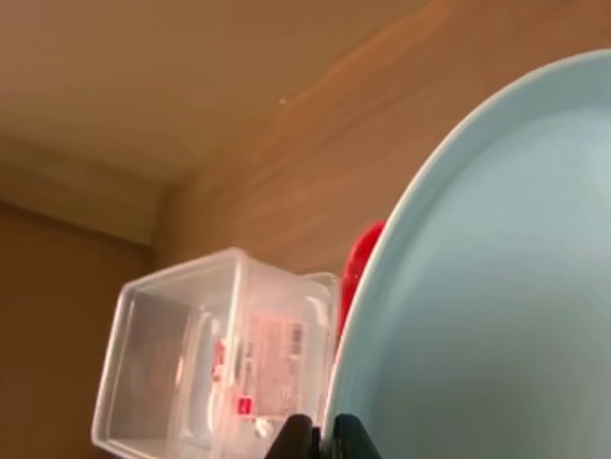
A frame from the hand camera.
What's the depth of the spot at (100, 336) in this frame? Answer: 95.8 cm
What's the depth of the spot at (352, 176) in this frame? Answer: 55.4 cm
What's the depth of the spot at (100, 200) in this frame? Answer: 100.2 cm
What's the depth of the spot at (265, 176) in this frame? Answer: 71.4 cm
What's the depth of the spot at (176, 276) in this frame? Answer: 60.5 cm
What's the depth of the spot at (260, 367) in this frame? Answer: 45.6 cm
